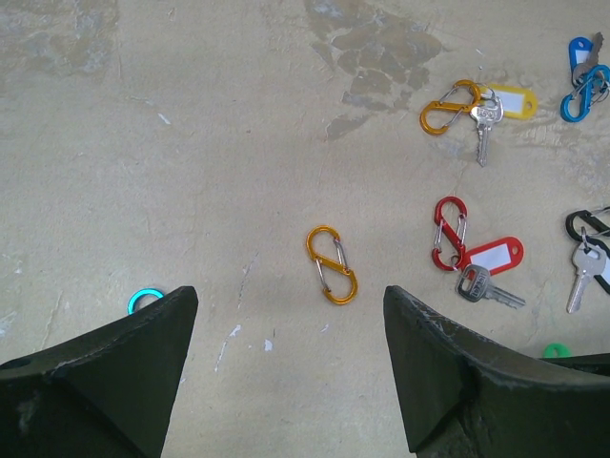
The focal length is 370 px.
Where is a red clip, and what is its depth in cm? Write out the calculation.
Position in the image: (456, 238)
Edges: (448, 270), (450, 197)
Apparent span = sqrt((450 - 448)^2 + (270 - 197)^2) = 73 px
Actual span ≈ 5.1 cm
Depth = focal length * actual span / apparent span = 370 * 5.1 / 73 = 25.8 cm
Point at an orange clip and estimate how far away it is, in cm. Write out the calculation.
Position in the image: (320, 260)
Edges: (317, 226), (346, 302)
Apparent span = sqrt((346 - 317)^2 + (302 - 226)^2) = 81 px
Actual span ≈ 5.2 cm
Depth = focal length * actual span / apparent span = 370 * 5.2 / 81 = 23.8 cm
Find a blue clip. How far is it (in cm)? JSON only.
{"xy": [592, 80], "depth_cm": 28.1}
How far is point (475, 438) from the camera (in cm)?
6.9
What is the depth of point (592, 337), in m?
0.264
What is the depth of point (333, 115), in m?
0.253
